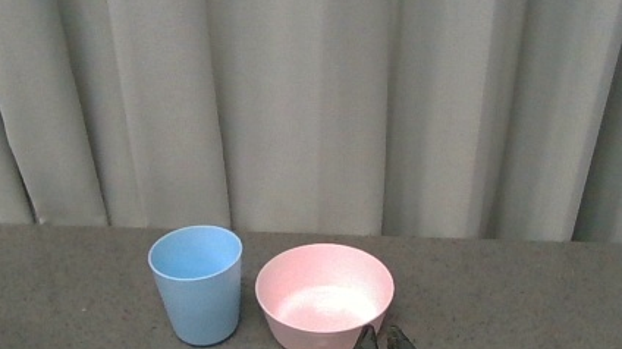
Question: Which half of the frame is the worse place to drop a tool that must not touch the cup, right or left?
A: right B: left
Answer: B

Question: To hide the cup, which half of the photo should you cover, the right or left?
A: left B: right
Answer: A

